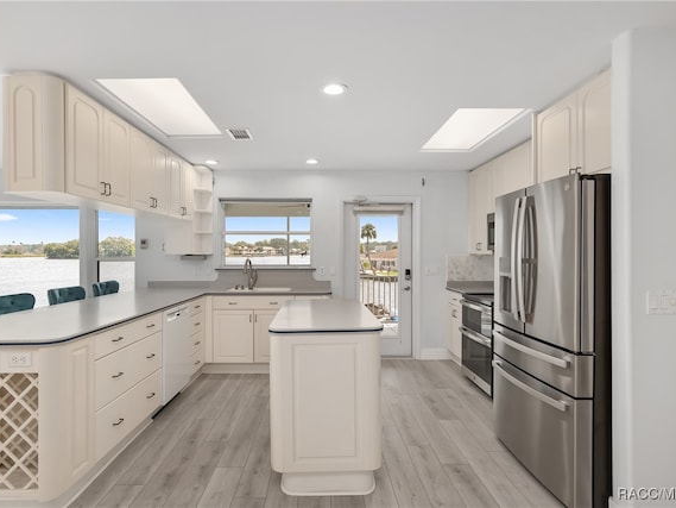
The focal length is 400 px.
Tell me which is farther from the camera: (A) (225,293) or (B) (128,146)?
(A) (225,293)

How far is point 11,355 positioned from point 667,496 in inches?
131

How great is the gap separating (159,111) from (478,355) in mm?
3803

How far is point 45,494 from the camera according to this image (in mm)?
1971

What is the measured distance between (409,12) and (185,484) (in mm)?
2782

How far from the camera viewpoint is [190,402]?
11.8 feet

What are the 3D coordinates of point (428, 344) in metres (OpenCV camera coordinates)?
(1.16, 1.17, 5.17)

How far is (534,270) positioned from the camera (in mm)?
2362

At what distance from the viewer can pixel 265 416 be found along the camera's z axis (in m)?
3.29

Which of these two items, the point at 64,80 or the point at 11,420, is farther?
the point at 64,80

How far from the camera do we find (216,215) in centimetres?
510

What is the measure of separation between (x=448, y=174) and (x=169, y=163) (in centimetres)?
340

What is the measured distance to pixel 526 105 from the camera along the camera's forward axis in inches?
115

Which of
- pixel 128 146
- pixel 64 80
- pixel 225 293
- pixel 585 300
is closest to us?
pixel 585 300

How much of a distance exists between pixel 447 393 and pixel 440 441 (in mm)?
1083

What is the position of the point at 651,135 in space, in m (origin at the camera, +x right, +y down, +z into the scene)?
(1.54, -0.58, 1.99)

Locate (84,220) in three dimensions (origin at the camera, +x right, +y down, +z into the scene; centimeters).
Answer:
(-340, -45, 521)

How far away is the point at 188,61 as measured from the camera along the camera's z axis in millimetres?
2231

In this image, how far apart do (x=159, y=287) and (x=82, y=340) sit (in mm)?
2945

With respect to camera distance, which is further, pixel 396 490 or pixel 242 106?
pixel 242 106

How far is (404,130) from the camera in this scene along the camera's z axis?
3.54 metres

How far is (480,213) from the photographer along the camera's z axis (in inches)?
189

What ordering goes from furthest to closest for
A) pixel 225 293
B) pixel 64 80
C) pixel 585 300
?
pixel 225 293 → pixel 64 80 → pixel 585 300
